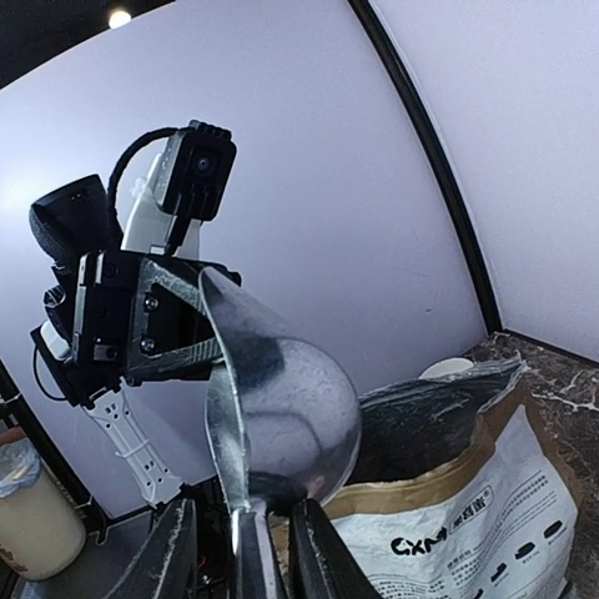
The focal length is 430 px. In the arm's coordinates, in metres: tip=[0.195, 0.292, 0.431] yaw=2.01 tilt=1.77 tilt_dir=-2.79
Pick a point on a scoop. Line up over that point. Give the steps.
Scoop: at (282, 406)
Spot straight below the gripper: (243, 517)
Gap right in the picture ~ 0.019 m
Gap up in the picture ~ 0.012 m
Picture right, in the arm's axes = (cos(yaw), sin(yaw)) = (cos(2.01), sin(2.01)) = (-0.425, 0.905)
Picture up, in the arm's axes = (-sin(yaw), cos(yaw)) = (-0.905, -0.425)
Move = gap right * picture right + gap up * picture up = 0.019 * (-0.425, 0.905) + 0.012 * (-0.905, -0.425) = (-0.019, 0.012) m
Goal = tip + move = (0.195, 0.292) + (-0.019, 0.012) = (0.176, 0.304) m
Length of the move = sqrt((-0.019)**2 + 0.012**2) = 0.022 m
Lined up already (within 0.02 m)? 0.022 >= 0.02, so no
